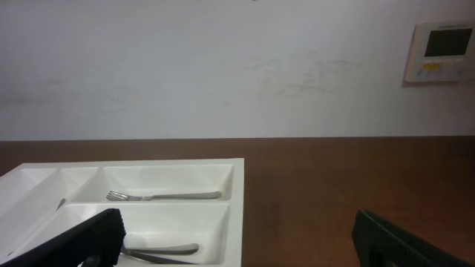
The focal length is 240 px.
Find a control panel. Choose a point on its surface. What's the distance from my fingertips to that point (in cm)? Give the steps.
Where the fingertips would meet: pixel (234, 221), depth: about 9.5 cm
Control panel: pixel (443, 50), depth: about 50.3 cm
Forward = object depth - fingertip depth = 50.3 - 9.5 = 40.8 cm
Right of the fingertips: about 43.9 cm
Down from the fingertips: about -20.8 cm
Straight-line distance = sqrt(forward^2 + right^2 + down^2) = sqrt(40.8^2 + 43.9^2 + (-20.8)^2) = 63.4 cm
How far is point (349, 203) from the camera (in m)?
0.390
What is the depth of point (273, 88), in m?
0.581
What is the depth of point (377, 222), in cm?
7.9
